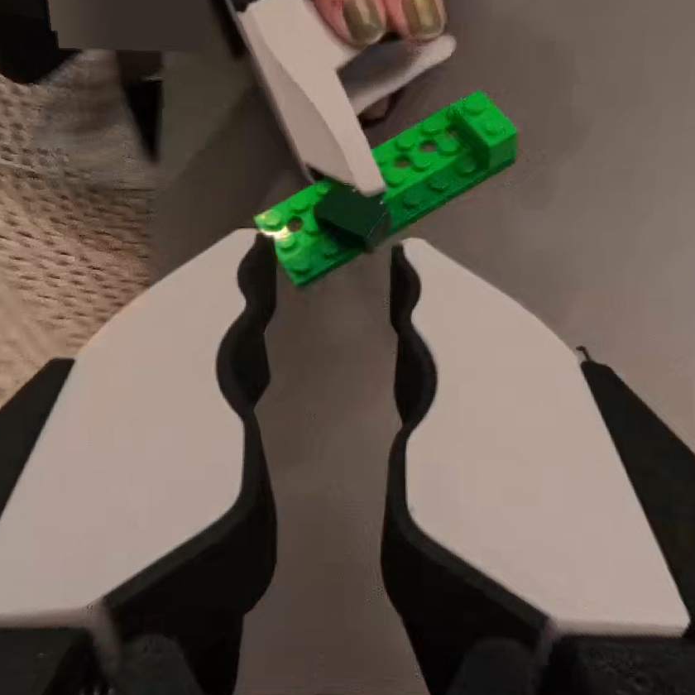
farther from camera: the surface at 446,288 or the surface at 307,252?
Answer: The surface at 307,252
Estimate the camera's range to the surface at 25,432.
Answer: 3.2 inches
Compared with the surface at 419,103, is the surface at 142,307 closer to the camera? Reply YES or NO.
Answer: YES
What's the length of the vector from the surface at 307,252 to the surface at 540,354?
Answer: 3.2 inches
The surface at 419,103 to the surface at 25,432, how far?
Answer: 8.9 inches
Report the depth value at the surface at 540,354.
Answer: 3.8 inches
